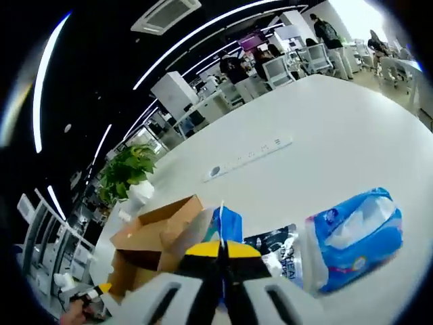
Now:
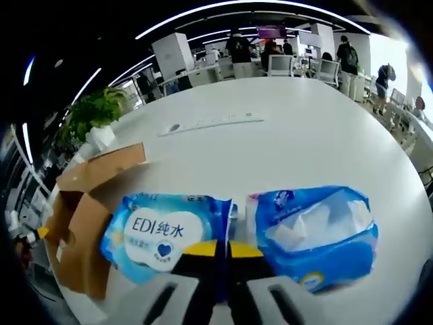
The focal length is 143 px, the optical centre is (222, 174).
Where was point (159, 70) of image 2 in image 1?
[167, 111]
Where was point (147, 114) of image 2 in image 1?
[178, 161]
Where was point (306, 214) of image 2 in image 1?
[347, 222]
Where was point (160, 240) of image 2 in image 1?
hidden
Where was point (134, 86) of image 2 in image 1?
[149, 132]
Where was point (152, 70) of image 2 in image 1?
[161, 113]
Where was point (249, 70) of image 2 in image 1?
[250, 85]
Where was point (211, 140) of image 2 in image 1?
[256, 176]
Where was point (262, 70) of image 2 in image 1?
[262, 81]
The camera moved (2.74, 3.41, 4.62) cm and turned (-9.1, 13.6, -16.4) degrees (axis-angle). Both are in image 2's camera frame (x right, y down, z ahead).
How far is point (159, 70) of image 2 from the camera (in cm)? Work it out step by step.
In image 1: (167, 111)
Lens distortion: too large to triangulate
Estimated depth ~ 398.8 cm
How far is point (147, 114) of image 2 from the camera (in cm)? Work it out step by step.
In image 1: (178, 161)
Lens distortion: too large to triangulate
Estimated depth ~ 65.0 cm
